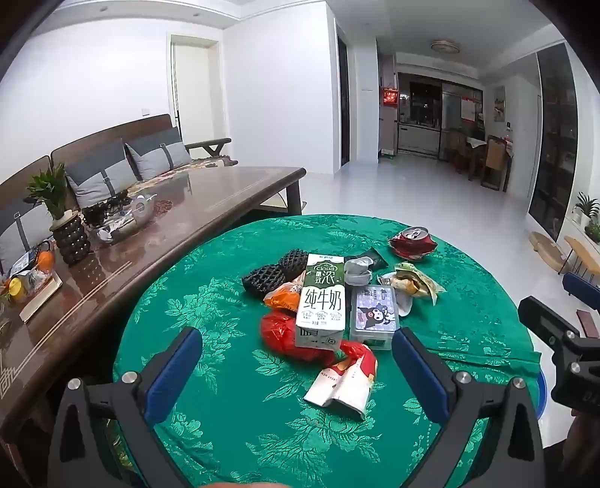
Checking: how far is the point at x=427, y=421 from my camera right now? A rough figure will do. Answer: The distance between the lens and the point at x=427, y=421 is 17 centimetres.
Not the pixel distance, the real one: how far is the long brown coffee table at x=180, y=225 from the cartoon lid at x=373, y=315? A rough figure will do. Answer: The real-world distance between the long brown coffee table at x=180, y=225 and the cartoon lid at x=373, y=315 is approximately 50 centimetres.
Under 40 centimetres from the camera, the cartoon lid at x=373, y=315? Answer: Yep
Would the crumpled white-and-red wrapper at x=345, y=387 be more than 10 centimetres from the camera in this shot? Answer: Yep
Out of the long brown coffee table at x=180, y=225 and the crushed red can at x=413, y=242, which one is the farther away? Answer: Between the crushed red can at x=413, y=242 and the long brown coffee table at x=180, y=225, the one that lies farther from the camera is the long brown coffee table.
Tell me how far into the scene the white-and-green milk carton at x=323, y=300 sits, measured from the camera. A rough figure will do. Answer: The white-and-green milk carton at x=323, y=300 sits 23 centimetres from the camera.
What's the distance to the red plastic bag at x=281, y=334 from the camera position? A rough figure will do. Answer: From the lens, the red plastic bag at x=281, y=334 is about 25 centimetres away.
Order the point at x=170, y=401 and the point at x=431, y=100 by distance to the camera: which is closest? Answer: Of the point at x=170, y=401 and the point at x=431, y=100, the one in front from the camera's view is the point at x=170, y=401.
